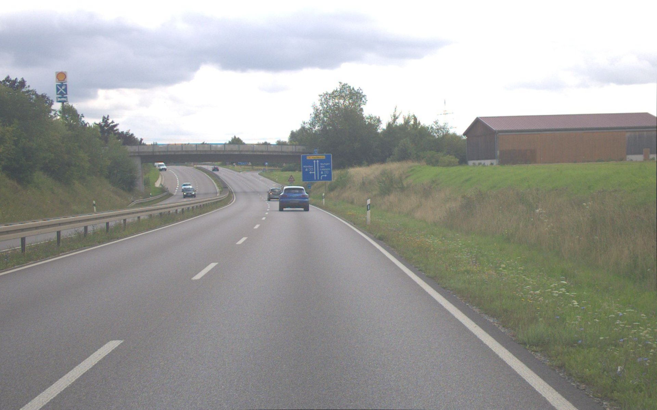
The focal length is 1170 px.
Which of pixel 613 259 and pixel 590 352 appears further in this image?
pixel 613 259

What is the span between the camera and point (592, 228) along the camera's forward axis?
26220mm

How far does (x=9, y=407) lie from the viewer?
319 inches

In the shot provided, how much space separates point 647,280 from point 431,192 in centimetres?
4566

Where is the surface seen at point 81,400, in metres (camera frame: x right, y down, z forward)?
(-1.74, 1.41, 8.35)

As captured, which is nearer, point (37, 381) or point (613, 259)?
point (37, 381)

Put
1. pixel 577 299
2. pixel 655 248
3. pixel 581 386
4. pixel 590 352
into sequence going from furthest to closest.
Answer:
1. pixel 655 248
2. pixel 577 299
3. pixel 590 352
4. pixel 581 386

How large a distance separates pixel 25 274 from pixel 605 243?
11.4 metres

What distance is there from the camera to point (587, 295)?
16910 millimetres

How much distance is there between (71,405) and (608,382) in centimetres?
404

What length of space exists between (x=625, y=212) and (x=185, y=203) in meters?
34.5

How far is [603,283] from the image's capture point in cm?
1954

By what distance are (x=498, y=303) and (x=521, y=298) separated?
1.85 ft

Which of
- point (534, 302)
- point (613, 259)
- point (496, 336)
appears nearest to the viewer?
point (496, 336)

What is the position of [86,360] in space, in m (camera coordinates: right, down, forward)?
(-2.11, 1.39, 10.30)

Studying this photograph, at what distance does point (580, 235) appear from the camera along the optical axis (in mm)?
26511

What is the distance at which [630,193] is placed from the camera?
96.8ft

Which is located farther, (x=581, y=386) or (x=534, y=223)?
(x=534, y=223)

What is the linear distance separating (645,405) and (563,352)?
8.33ft

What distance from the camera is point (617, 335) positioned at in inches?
478

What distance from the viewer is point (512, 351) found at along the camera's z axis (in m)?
10.8

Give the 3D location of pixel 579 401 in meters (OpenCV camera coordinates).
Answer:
(1.80, 1.42, 8.33)

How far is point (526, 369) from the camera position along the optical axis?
9745mm
